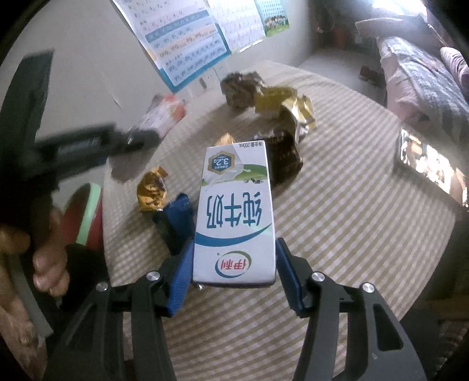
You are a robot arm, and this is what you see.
Input: If the robot must leave behind whichever item appears nearer the top of the photo, which of the snack wrapper at pixel (164,114) or the blue wrapper at pixel (176,222) does it take?
Output: the blue wrapper
Input: Sorting the image centre and the gold wrapper at pixel (152,190) by x ascending, which comes first, the centre or the object?
Output: the object
Input: With scissors working up from the picture's bottom, which of the blue wrapper at pixel (176,222) or the snack wrapper at pixel (164,114) do they reach first?
Output: the blue wrapper
Input: Is the pixel column number of the gold wrapper at pixel (152,190) higher than that of the image's centre column?
Output: no
